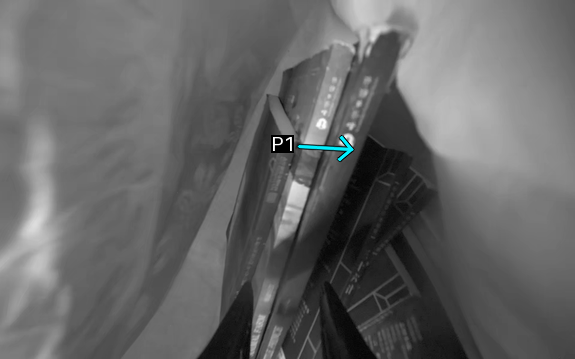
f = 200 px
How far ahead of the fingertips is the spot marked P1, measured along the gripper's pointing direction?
~7 mm

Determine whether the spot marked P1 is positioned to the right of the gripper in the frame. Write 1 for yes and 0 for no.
1

